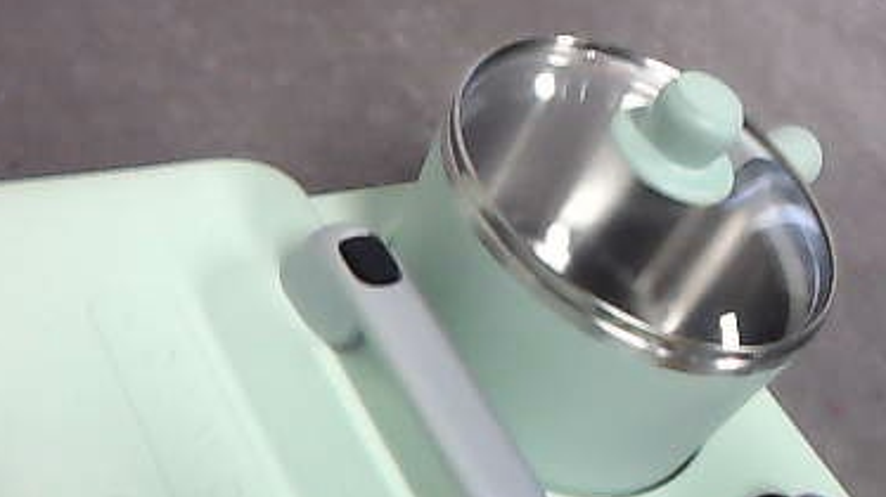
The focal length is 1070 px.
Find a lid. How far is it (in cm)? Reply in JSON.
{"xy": [612, 176], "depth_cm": 38.2}
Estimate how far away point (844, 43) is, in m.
0.898
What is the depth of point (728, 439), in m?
0.458
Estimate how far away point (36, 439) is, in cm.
29.8
